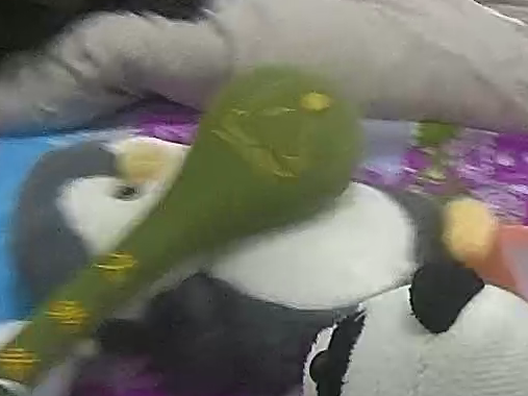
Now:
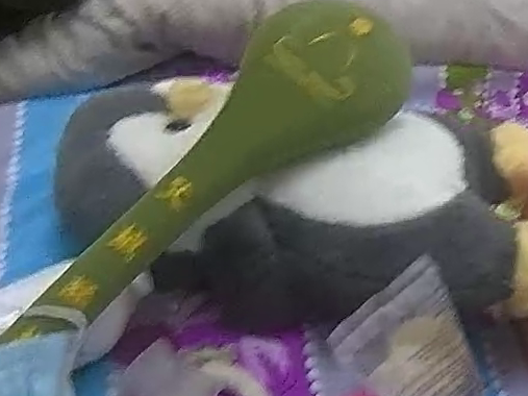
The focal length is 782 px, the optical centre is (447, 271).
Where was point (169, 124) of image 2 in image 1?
[120, 190]
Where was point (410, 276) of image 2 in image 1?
hidden
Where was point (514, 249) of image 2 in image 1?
hidden
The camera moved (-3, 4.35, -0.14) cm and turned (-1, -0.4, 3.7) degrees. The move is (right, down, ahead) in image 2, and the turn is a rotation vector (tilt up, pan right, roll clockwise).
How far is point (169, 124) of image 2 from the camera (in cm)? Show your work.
In image 1: (120, 190)
Lens distortion: too large to triangulate
Depth by eye: about 44.3 cm
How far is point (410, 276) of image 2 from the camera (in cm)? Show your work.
In image 1: hidden, so can't triangulate
Depth by eye: about 41.7 cm
